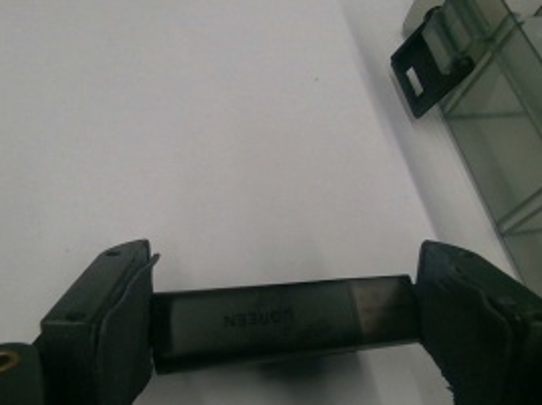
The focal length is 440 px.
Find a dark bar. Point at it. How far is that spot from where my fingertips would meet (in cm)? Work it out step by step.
Where the fingertips would meet: at (281, 267), depth ~ 11.2 cm
Dark bar: at (266, 323), depth ~ 8.3 cm
Forward = object depth - fingertip depth = 8.3 - 11.2 = -2.9 cm
Right of the fingertips ~ -0.5 cm
Down from the fingertips ~ 0.9 cm
Distance = sqrt(forward**2 + right**2 + down**2) = sqrt((-2.9)**2 + (-0.5)**2 + 0.9**2) = 3.1 cm
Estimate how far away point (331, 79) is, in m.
0.163
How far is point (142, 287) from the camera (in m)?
0.079
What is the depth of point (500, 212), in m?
0.138
